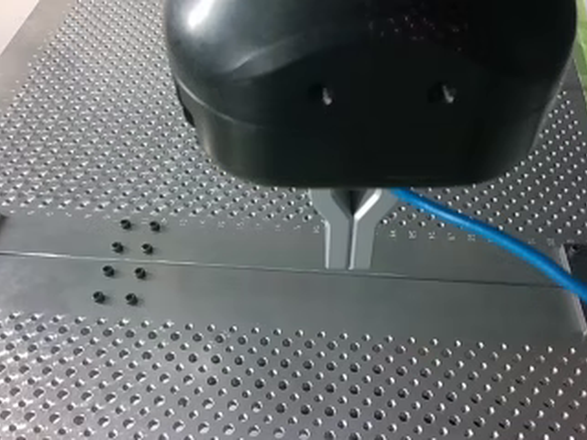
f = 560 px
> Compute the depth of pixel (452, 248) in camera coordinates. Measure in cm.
about 56 cm
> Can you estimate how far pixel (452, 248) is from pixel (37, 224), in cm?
about 43 cm
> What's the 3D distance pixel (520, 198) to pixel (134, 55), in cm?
about 54 cm
